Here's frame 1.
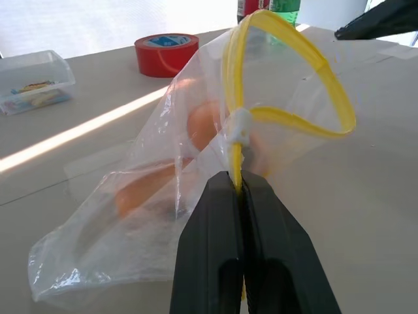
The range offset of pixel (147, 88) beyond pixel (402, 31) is 0.286 m.
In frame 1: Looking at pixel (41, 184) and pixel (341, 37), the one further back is pixel (41, 184).
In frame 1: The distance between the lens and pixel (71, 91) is 0.388 m.
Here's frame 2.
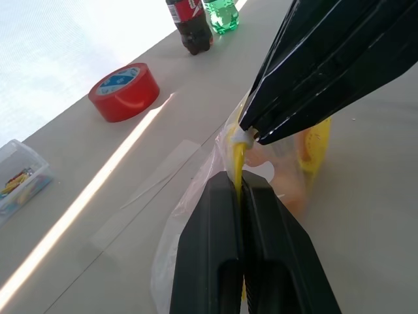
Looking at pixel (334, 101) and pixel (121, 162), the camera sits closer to pixel (334, 101).
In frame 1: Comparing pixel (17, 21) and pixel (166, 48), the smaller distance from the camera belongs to pixel (166, 48).
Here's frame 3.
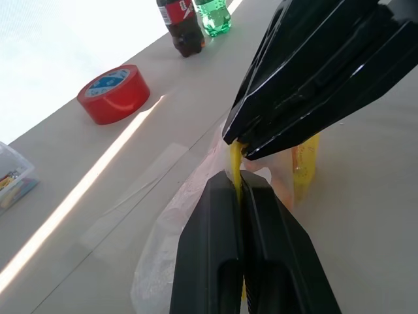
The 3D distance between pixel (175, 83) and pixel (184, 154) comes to 0.207 m.
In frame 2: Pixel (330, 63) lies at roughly 0.065 m from the camera.
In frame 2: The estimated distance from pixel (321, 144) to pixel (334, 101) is 0.143 m.
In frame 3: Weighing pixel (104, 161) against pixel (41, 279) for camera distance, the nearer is pixel (41, 279).
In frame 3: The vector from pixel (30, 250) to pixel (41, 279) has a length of 0.052 m.
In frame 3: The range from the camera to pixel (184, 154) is 0.309 m.
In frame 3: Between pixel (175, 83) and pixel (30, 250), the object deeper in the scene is pixel (175, 83).
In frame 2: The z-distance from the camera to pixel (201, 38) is 0.503 m.
